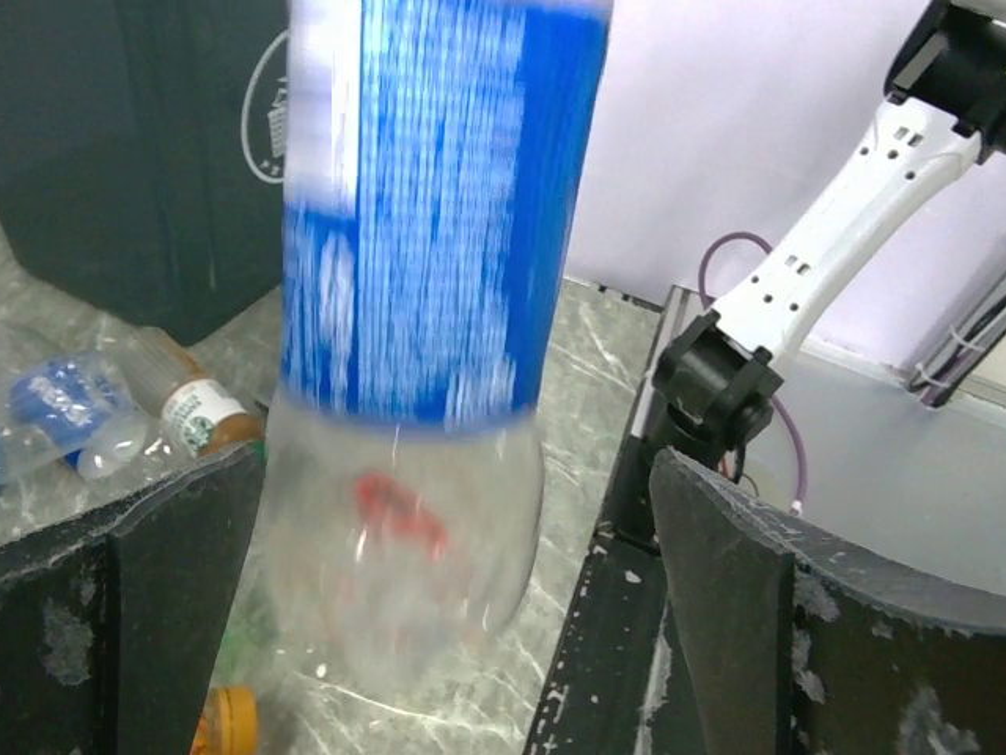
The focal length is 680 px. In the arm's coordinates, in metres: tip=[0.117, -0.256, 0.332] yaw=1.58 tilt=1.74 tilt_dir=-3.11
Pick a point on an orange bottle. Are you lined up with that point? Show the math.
Orange bottle: at (230, 719)
Going straight down, the gripper lands at: (453, 461)
Offset right in the image ~ -0.080 m
Offset up in the image ~ 0.049 m (as if seen from straight overhead; perspective puts the point's pixel below the landing spot)
Image right, in the arm's axes = (cos(yaw), sin(yaw)) = (cos(1.58), sin(1.58)) = (-0.009, 1.000)
Image up, in the arm's axes = (-sin(yaw), cos(yaw)) = (-1.000, -0.009)
Move = offset right * image right + offset up * image up = -0.080 * (-0.009, 1.000) + 0.049 * (-1.000, -0.009) = (-0.048, -0.080) m
Goal = tip + move = (0.117, -0.256) + (-0.048, -0.080) = (0.069, -0.336) m
Distance to move = sqrt((-0.048)**2 + (-0.080)**2) = 0.093 m
Lined up (within 0.02 m)? 0.093 >= 0.02, so no
